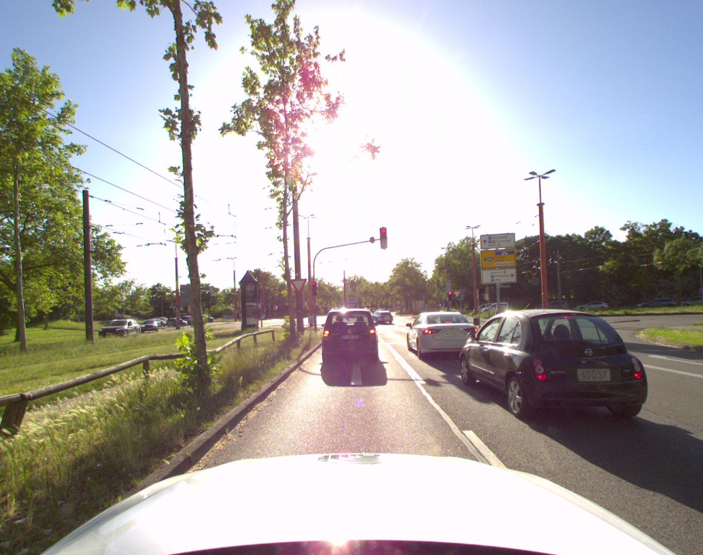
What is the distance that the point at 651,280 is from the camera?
204 feet

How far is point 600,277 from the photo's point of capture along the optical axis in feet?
207

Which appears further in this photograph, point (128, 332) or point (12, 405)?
point (128, 332)

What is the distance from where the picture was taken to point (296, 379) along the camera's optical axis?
28.1 feet

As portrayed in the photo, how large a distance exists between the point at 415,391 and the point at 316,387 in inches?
79.2

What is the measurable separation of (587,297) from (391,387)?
2850 inches

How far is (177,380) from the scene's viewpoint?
6684 mm

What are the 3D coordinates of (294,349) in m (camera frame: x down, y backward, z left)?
(2.42, -12.68, 1.96)

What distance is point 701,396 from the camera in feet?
20.5

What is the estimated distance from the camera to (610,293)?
214ft

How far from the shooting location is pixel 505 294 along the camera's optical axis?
2861 inches

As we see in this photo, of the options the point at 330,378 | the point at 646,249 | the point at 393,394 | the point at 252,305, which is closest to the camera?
the point at 393,394

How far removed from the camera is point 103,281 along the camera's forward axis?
33.8 meters

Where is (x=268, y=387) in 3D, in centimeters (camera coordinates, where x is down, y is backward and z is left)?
(205, -700, 158)

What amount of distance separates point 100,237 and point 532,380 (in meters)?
35.5

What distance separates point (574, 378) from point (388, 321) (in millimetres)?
39520

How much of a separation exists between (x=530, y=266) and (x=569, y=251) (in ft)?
22.4

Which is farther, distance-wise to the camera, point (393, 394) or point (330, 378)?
point (330, 378)

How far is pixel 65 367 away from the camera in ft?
34.4

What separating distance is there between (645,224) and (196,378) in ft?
268

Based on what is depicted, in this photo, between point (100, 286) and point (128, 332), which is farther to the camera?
point (100, 286)

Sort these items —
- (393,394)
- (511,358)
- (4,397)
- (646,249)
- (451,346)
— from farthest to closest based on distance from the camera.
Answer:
(646,249)
(451,346)
(393,394)
(511,358)
(4,397)

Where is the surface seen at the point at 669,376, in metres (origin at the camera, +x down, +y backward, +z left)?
(2.10, -8.16, -6.78)
